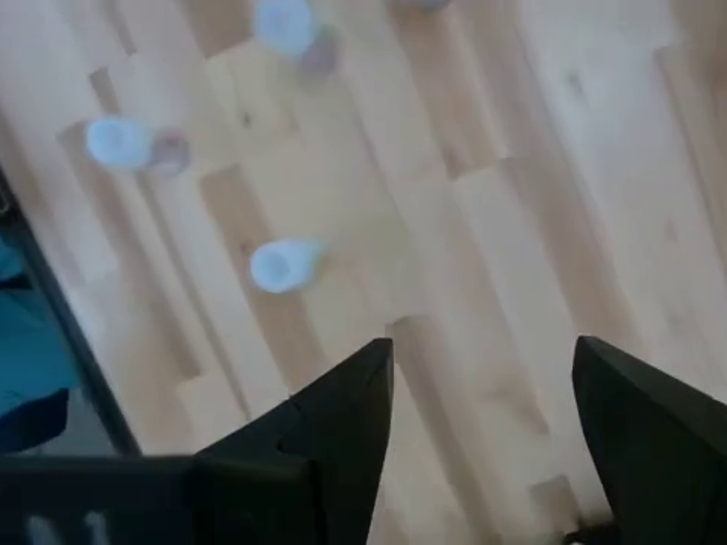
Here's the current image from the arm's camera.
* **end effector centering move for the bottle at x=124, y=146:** Left by 21.0 cm, then up by 2.5 cm.
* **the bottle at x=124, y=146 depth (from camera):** 30.9 cm.
